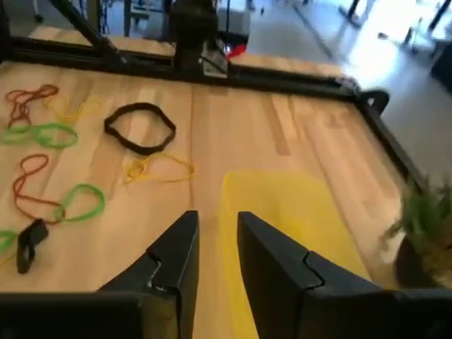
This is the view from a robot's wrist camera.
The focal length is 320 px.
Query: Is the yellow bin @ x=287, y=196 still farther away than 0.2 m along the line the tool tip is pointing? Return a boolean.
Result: true
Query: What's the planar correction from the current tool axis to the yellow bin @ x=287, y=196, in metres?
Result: To line the gripper up with the yellow bin @ x=287, y=196 in its own frame, it should move 0.105 m to the right and 0.113 m down.
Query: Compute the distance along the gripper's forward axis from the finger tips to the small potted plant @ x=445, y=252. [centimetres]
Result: Looks like 16.5 cm.
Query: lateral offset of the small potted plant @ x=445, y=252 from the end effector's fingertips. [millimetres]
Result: For the small potted plant @ x=445, y=252: 233 mm to the right.
